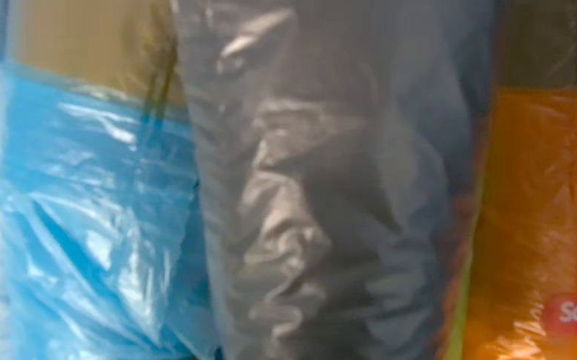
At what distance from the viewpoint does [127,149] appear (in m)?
0.091

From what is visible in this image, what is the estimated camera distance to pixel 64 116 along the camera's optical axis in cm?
9.1

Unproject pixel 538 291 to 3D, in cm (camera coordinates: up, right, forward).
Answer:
(-2.3, 5.6, 11.3)

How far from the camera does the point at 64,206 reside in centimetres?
9.3

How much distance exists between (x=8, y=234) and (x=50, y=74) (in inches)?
1.24

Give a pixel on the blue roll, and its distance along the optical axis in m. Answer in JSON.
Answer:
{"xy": [91, 290], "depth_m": 0.096}

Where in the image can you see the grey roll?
[330, 180]

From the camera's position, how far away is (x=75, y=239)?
94 mm

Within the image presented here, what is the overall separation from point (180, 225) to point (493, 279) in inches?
2.78

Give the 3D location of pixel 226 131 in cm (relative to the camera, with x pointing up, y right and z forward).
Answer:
(0.7, -0.9, 7.4)

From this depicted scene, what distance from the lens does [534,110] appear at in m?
0.106

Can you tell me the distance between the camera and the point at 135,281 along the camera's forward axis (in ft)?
0.314

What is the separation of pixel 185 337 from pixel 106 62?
5.1cm

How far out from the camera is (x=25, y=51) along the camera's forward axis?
9.3 cm

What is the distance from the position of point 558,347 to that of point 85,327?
10.1cm

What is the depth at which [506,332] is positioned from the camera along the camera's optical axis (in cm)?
11.6
